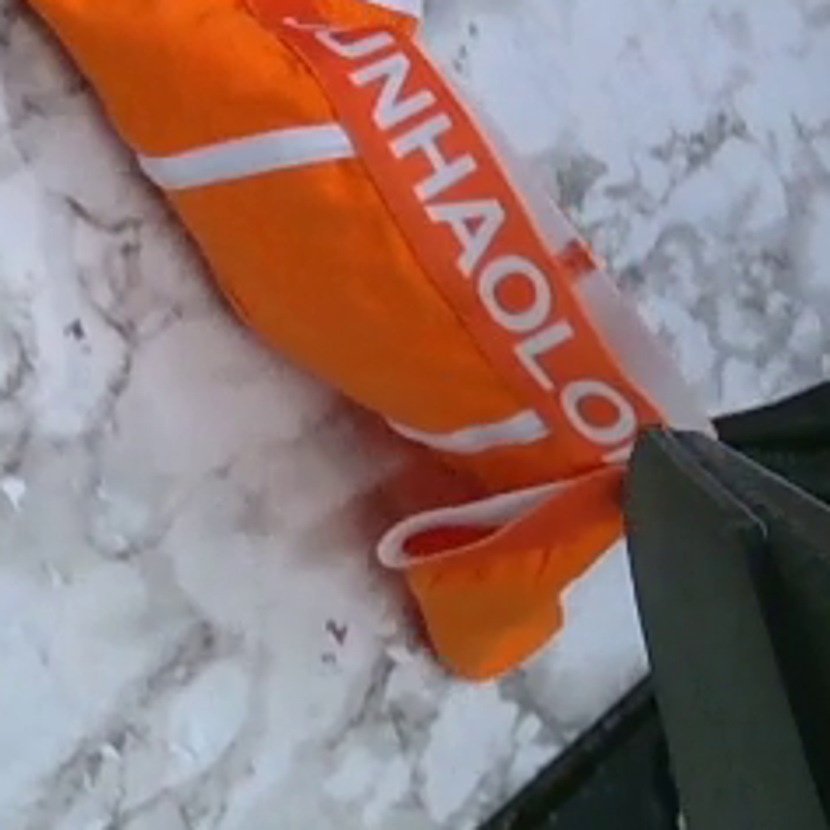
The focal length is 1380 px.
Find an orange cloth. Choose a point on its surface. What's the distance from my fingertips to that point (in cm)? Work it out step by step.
Where the fingertips would meet: at (232, 461), depth ≈ 14.9 cm
Orange cloth: at (327, 166), depth ≈ 35.4 cm
Forward = object depth - fingertip depth = 35.4 - 14.9 = 20.5 cm
Right of the fingertips ≈ 1.5 cm
Down from the fingertips ≈ -5.0 cm
Distance = √(forward² + right² + down²) = √(20.5² + 1.5² + (-5.0)²) = 21.2 cm
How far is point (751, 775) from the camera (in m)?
0.11
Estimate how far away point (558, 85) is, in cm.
56.7
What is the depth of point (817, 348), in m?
0.73
